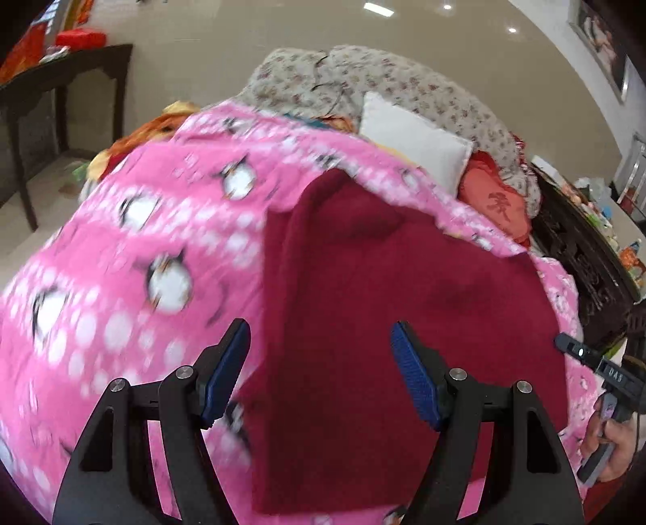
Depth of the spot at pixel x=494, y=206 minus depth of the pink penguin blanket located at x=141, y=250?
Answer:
~56.2 cm
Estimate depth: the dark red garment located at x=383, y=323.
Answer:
~16.7 cm
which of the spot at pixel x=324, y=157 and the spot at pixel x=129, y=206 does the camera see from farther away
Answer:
The spot at pixel x=324, y=157
